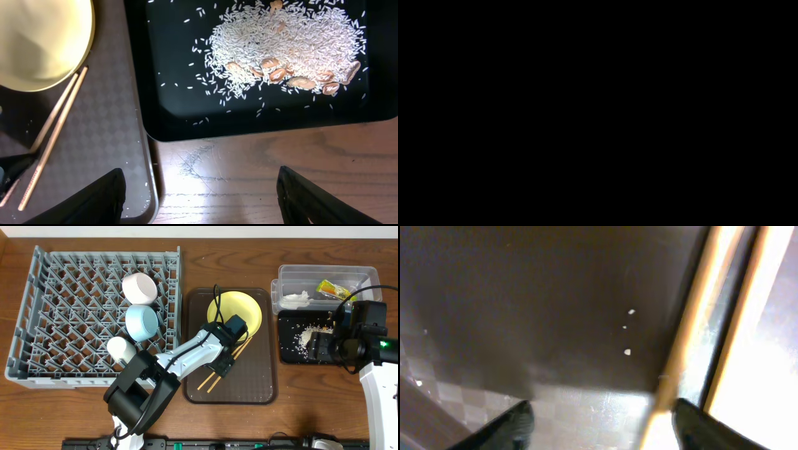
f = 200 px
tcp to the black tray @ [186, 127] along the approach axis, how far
Approx. 16 cm.
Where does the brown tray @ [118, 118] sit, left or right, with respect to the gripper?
Left.
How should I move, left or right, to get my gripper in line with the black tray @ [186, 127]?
Left.
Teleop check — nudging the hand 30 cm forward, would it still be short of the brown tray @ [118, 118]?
No.
